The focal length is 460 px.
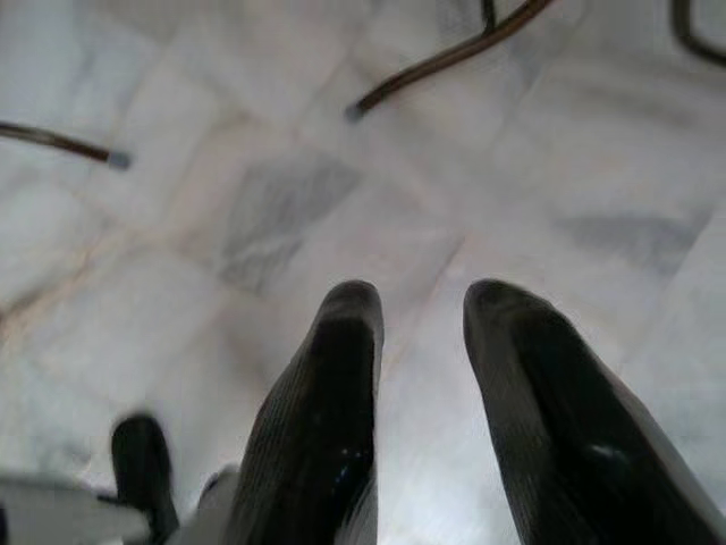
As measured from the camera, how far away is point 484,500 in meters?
0.616

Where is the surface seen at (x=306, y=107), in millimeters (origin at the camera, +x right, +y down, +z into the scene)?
(-96, -277, 773)

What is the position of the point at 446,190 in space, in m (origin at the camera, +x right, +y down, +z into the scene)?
(0.128, -0.126, 0.711)

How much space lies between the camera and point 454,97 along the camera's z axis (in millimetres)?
769

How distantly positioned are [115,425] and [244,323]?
233 millimetres

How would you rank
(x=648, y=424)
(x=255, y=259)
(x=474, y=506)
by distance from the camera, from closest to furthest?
(x=648, y=424), (x=474, y=506), (x=255, y=259)

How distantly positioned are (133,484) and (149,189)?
0.438 metres

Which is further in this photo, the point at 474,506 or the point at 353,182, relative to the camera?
the point at 353,182

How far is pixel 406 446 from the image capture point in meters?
0.634

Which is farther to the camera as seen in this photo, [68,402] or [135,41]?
[135,41]

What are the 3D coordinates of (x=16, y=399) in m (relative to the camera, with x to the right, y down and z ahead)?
(-0.512, 0.187, 0.674)

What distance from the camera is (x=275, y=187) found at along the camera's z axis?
72.6cm

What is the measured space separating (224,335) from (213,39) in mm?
546

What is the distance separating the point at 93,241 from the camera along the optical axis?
72.0 centimetres

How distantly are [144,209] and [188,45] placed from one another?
33.1 cm

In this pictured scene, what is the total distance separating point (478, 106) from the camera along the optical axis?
766mm

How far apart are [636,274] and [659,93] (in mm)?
397

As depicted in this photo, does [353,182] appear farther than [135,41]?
No

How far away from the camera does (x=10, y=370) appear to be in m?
0.683

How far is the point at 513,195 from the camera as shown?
712 millimetres

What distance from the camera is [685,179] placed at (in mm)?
751

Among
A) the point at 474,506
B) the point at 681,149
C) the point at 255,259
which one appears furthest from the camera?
the point at 681,149

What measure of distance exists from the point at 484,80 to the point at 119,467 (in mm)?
817
